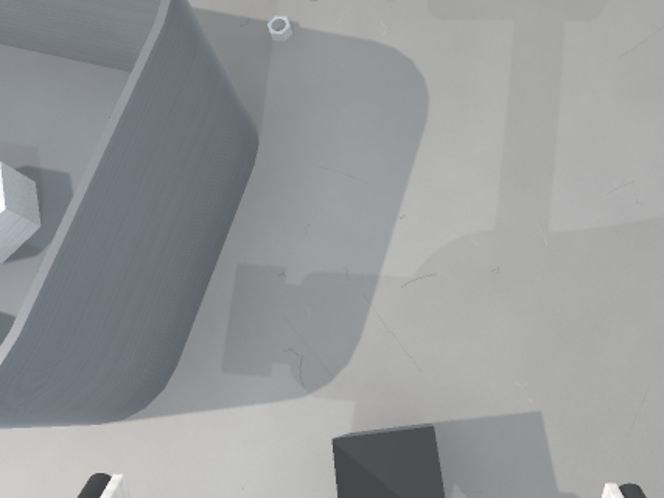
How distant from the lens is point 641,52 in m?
0.214

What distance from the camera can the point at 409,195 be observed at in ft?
0.690

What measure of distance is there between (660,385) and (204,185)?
178mm

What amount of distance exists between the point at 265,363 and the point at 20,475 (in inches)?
4.04

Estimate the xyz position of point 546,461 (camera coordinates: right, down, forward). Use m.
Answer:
(0.075, 0.074, 0.172)

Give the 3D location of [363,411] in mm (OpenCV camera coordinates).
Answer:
(12, 60, 187)

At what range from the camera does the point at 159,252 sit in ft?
0.567

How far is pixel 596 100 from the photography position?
210 mm

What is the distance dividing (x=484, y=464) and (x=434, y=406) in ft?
0.084

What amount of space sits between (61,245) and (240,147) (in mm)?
93

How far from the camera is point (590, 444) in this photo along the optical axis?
0.171 metres

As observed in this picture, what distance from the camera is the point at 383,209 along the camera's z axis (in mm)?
210

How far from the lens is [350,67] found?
234 mm

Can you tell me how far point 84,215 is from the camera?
13.6cm
